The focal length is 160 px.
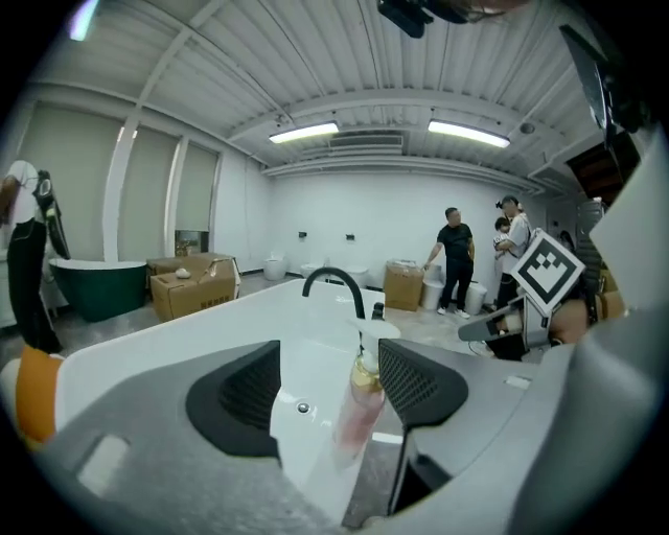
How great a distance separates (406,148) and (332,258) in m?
2.797

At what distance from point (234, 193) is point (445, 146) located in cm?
429.5

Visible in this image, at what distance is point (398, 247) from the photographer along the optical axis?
3.092m

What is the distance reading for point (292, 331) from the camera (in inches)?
45.24

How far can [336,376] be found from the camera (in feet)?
2.821

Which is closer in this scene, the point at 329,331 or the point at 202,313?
the point at 202,313

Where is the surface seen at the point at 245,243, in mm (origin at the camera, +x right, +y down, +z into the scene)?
(-2042, -478, 3366)

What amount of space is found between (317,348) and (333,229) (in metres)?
2.759

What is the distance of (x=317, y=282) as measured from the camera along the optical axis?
52.66 inches

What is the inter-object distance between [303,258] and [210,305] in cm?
254.2

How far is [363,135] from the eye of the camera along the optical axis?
7.317 ft

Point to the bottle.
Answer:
(360,405)

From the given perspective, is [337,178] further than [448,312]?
Yes

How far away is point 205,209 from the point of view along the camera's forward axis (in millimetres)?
2437

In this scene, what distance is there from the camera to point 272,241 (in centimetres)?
402.4

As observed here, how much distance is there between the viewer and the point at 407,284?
2.310 meters

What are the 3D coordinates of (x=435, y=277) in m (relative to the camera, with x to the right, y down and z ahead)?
(1.867, 0.235, 2.620)

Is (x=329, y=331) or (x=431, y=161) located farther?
(x=431, y=161)
